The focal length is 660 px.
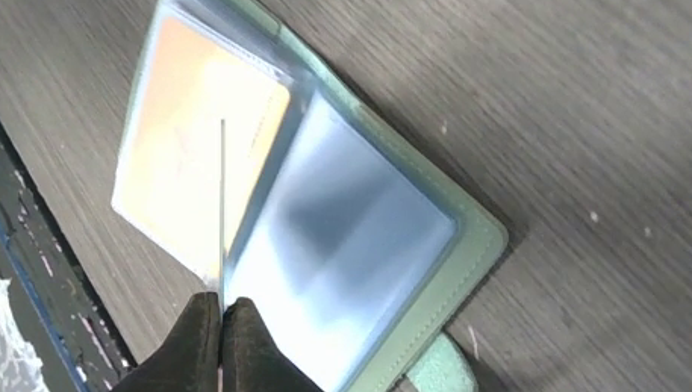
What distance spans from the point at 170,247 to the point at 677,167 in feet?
0.57

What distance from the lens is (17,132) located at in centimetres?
37.1

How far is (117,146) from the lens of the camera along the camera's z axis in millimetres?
299

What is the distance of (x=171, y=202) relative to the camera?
24.5cm

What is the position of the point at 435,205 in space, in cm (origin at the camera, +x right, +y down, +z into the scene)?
(2.3, 0.3, 18.0)

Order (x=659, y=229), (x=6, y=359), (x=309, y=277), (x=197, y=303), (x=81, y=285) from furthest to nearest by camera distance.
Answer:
1. (x=6, y=359)
2. (x=81, y=285)
3. (x=309, y=277)
4. (x=659, y=229)
5. (x=197, y=303)

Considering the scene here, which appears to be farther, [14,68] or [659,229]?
[14,68]

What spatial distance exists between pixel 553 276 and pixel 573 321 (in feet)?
0.04

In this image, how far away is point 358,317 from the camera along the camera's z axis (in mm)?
207

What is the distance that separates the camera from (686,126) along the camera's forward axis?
15.1 centimetres

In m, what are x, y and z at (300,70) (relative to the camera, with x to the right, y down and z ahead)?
(-0.015, -0.039, 0.207)

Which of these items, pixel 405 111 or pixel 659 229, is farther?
pixel 405 111

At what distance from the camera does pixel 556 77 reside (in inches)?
6.55

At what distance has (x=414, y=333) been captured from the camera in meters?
0.20

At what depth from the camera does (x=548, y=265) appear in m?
0.17

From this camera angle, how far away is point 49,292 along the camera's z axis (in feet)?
1.26

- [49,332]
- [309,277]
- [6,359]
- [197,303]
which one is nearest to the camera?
[197,303]

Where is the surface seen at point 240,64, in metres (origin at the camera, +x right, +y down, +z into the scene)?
(-0.035, -0.042, 0.211)

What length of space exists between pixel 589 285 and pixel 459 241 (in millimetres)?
33

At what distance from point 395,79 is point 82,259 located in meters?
0.23

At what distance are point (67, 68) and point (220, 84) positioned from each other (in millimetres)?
143

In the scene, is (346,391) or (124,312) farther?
(124,312)

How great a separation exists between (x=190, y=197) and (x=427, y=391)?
108 mm
